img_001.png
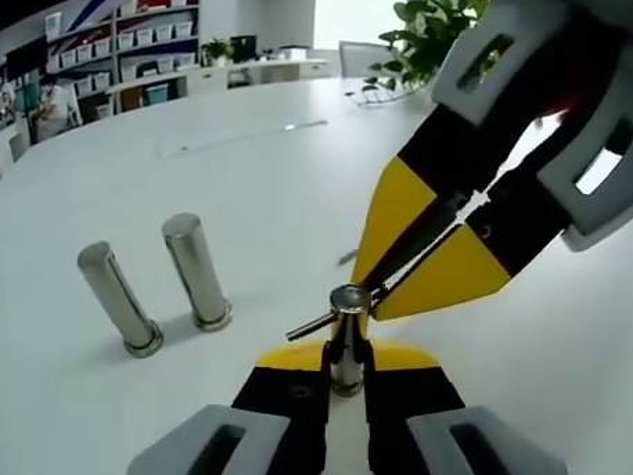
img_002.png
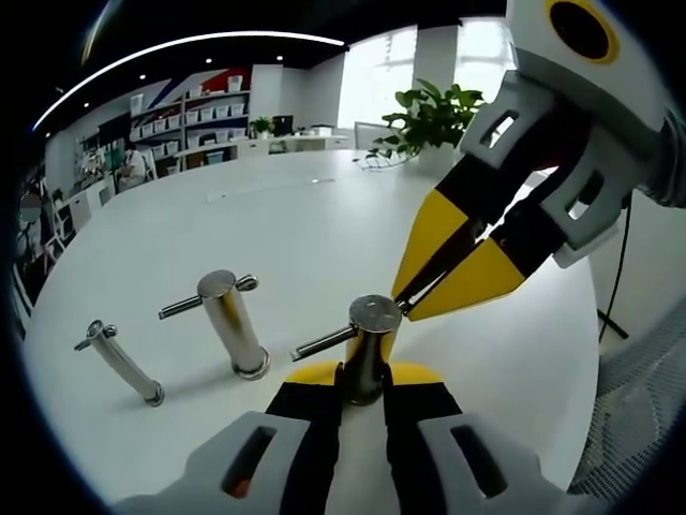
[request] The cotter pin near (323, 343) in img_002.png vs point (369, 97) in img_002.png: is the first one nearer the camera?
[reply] Yes.
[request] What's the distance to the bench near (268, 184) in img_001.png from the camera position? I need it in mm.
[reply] Maybe 298 millimeters.
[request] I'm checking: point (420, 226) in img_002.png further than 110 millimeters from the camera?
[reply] No.
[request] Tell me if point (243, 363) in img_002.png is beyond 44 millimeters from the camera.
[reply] Yes.
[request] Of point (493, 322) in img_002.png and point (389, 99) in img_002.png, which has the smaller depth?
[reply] Point (493, 322) in img_002.png is closest.
